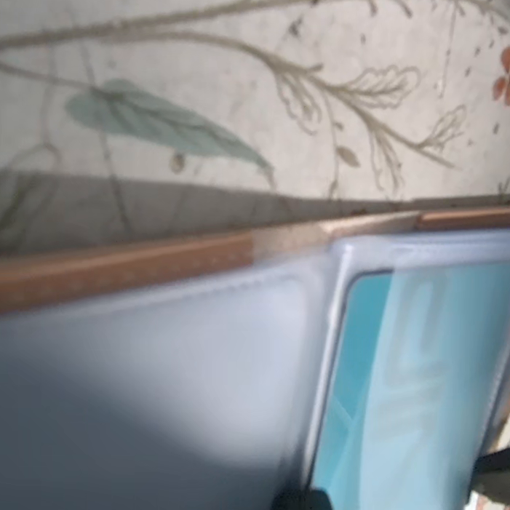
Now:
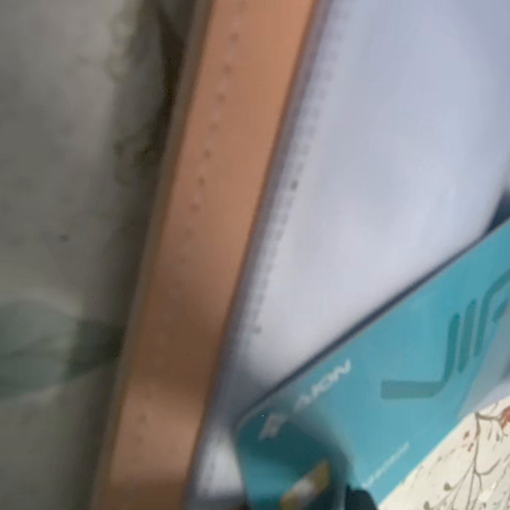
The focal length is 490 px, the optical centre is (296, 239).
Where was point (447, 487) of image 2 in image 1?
out of view
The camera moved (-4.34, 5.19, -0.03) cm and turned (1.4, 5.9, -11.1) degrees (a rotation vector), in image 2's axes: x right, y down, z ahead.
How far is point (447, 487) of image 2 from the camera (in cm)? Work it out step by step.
Same point in image 1: out of view, so can't triangulate
Depth by eye: about 16.9 cm
